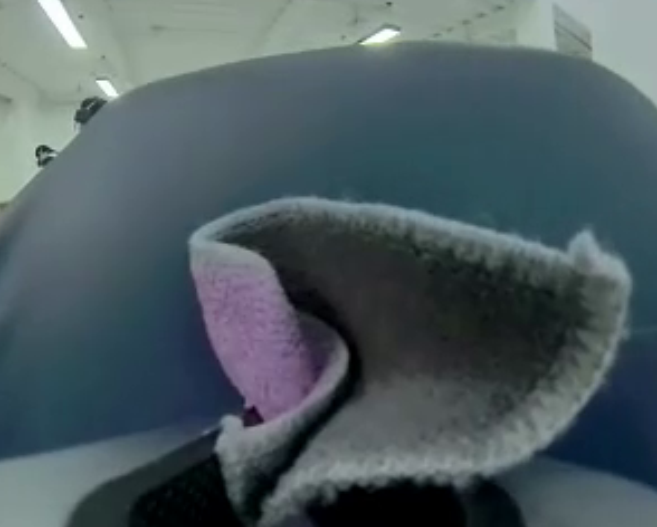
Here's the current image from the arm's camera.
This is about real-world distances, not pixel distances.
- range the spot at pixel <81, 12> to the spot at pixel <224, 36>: 1452 millimetres
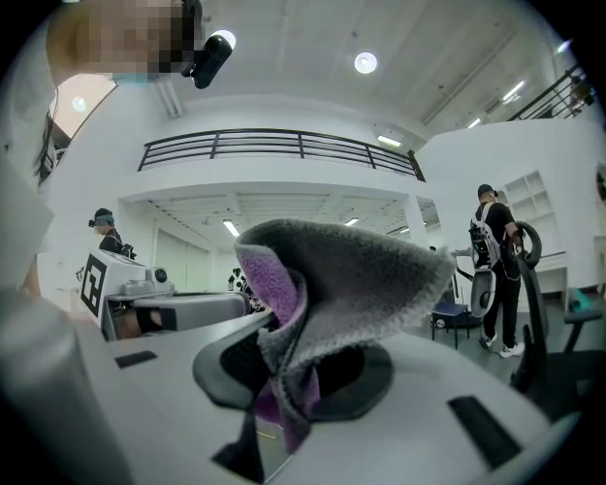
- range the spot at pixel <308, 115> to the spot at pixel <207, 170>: 2299 millimetres
